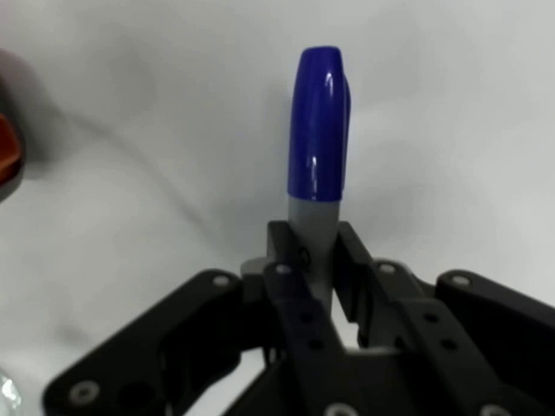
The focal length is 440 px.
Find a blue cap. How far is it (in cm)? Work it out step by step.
Position in the image: (322, 90)
Endpoints: (313, 200), (326, 47)
Apparent span = √((326 − 313)² + (200 − 47)²) = 154 px
Real span ≈ 4.8 cm
Depth = focal length × real span ÷ apparent span = 440 × 4.8 ÷ 154 = 13.7 cm
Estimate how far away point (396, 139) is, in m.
0.206
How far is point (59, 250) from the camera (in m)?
0.213
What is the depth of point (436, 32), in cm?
19.0
